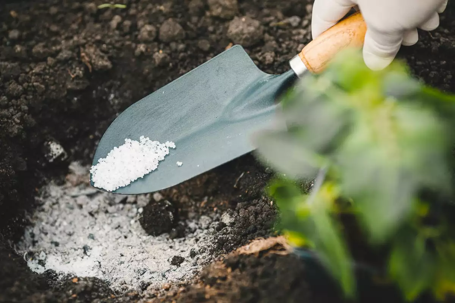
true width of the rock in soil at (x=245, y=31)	28 mm
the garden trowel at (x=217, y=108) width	71 mm
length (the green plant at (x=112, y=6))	23 mm
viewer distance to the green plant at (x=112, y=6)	477 mm
